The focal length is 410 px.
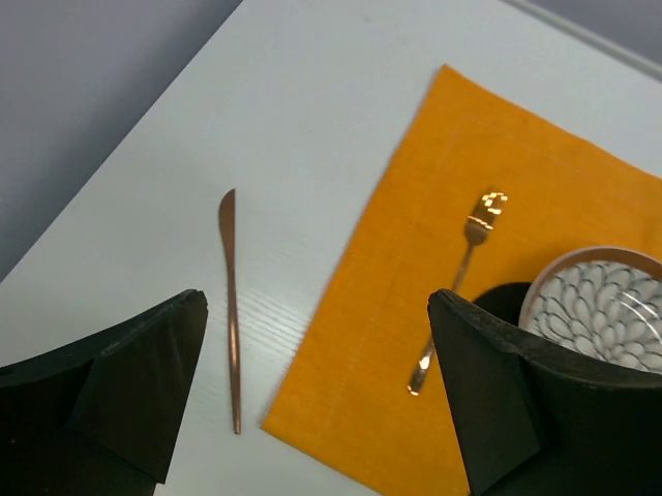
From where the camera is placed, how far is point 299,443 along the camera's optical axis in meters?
0.316

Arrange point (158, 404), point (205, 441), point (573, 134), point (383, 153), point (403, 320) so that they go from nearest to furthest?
point (158, 404) → point (205, 441) → point (403, 320) → point (383, 153) → point (573, 134)

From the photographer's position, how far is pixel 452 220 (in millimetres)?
392

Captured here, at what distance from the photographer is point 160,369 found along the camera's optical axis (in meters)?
0.111

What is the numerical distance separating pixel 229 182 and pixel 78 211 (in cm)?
13.2

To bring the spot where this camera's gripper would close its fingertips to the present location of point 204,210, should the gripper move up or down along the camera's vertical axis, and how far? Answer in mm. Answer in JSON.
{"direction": "up", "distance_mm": 56}

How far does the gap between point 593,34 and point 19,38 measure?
606 mm

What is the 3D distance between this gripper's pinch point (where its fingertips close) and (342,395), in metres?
0.208

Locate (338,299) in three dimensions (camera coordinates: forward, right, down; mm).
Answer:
(355, 4, 40)

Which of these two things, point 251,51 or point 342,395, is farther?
point 251,51

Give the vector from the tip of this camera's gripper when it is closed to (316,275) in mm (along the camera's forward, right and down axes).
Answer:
(210, -10, 3)

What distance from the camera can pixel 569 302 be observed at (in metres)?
0.374

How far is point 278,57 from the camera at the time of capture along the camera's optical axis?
42.7 cm

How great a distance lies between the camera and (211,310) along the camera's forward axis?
33.9 centimetres

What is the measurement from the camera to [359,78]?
43.1 cm

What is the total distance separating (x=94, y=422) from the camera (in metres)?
0.081

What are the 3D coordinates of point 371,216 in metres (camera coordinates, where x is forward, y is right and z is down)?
(0.383, 0.036, -0.035)

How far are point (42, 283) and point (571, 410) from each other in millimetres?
382

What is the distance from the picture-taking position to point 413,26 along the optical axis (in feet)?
1.527

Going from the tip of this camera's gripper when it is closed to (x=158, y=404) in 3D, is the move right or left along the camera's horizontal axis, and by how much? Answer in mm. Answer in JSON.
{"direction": "left", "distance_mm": 42}

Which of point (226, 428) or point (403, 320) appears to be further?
point (403, 320)

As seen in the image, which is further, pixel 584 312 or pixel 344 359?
pixel 584 312

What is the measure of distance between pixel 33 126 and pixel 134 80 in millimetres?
110

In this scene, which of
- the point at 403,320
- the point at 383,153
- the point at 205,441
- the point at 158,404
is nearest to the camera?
the point at 158,404

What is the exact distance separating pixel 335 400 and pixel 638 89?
0.509 metres

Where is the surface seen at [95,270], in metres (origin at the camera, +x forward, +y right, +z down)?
(0.337, -0.200, 0.014)

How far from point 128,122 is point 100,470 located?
0.387 metres
